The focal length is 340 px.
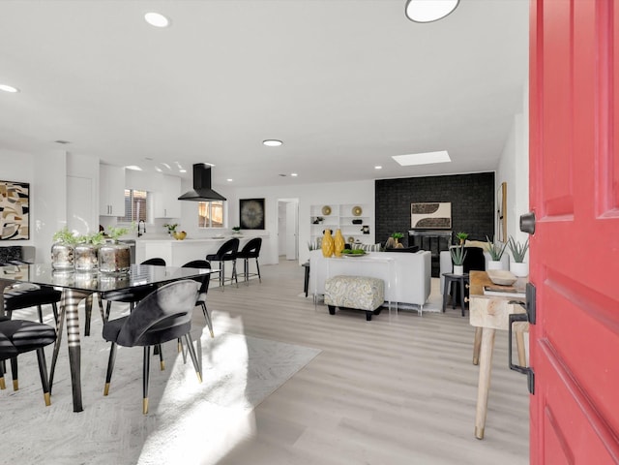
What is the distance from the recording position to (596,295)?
0.47 meters

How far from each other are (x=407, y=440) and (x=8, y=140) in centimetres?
638

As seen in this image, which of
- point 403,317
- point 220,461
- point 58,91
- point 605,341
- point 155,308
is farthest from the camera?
point 403,317

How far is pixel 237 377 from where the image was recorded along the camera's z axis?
254 centimetres

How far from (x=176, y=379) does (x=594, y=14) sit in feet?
9.33

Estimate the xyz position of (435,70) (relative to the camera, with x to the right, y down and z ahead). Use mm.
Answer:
(1028, -1319, 2729)

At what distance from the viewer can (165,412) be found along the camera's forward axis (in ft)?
6.73

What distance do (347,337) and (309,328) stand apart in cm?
51

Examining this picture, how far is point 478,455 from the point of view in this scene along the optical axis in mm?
1663

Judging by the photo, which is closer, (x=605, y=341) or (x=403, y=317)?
(x=605, y=341)

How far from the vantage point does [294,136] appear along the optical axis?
4680 mm

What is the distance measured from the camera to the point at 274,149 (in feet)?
18.1

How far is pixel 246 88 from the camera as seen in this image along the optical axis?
308 cm

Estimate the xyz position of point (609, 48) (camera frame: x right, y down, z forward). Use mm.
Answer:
(395, -241, 441)

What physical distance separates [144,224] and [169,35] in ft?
21.1

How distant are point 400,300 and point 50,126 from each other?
5.03m

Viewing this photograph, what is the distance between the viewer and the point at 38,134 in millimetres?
4555

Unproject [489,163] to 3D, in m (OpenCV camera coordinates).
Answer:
(3.64, -1.39, 6.76)

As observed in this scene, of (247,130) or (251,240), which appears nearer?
(247,130)

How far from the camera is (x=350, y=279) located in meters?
4.32

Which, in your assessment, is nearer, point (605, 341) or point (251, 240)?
point (605, 341)

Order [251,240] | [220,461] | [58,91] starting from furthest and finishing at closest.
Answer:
1. [251,240]
2. [58,91]
3. [220,461]

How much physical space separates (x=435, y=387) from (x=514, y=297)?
3.54 feet
